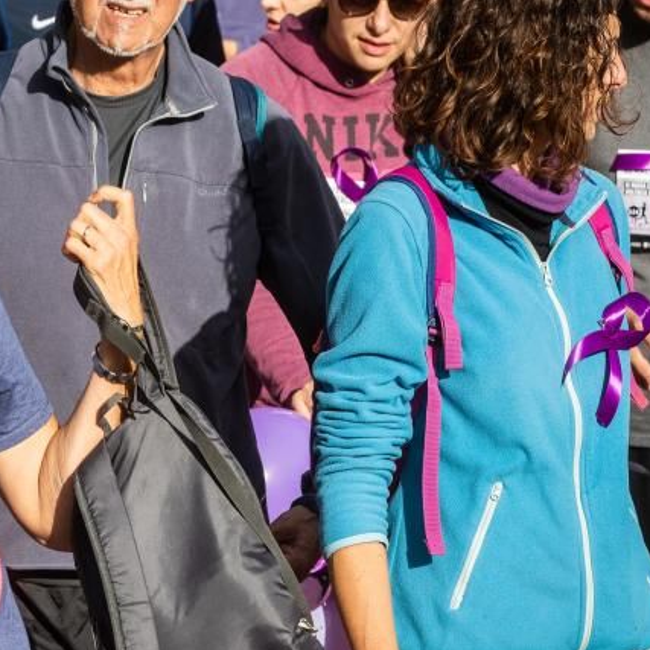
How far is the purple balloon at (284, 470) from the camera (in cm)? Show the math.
Edge pixels: (256, 407), (275, 519)
Actual span ≈ 26.8 cm
Span in pixels = sqrt((275 - 256)^2 + (519 - 407)^2) = 114 px
Focal length ≈ 4280 px
Depth = focal length * actual span / span in pixels = 4280 * 26.8 / 114 = 1006.2 cm
